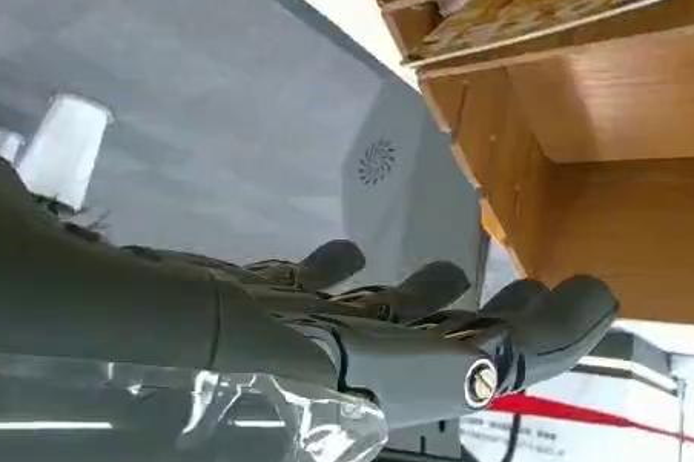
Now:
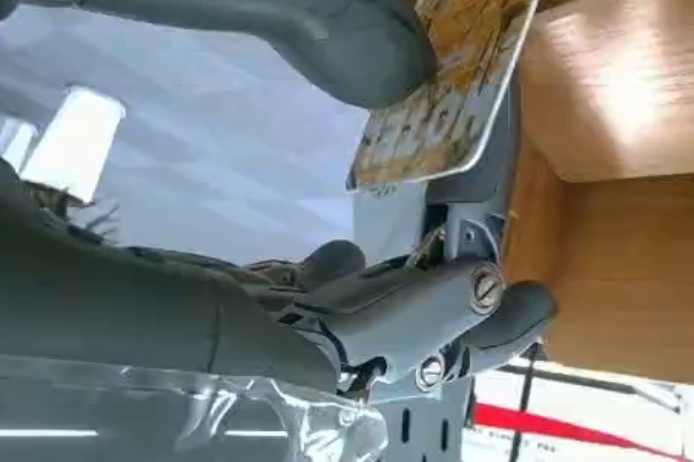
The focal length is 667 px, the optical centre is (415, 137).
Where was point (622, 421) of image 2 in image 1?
[619, 401]
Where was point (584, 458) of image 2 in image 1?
[584, 439]
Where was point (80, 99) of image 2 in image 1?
[66, 106]
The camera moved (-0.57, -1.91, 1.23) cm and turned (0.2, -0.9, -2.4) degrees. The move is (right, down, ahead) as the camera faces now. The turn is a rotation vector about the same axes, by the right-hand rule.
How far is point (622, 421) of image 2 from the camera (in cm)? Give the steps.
Match in image 1: (619, 401)
Lens distortion: small
Corrected for the turn = (619, 401) rotated by (-0.2, 0.9, 2.4) degrees = (619, 414)
Disparity in y = 414 − 421 = -7 px, too small to triangulate
Depth ≈ 460.4 cm
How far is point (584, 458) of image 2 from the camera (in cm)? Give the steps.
Match in image 1: (584, 439)
Lens distortion: small
Corrected for the turn = (584, 439) rotated by (-0.2, 0.9, 2.4) degrees = (583, 450)
Disparity in y = 450 − 458 = -8 px, too small to triangulate
Depth ≈ 463.2 cm
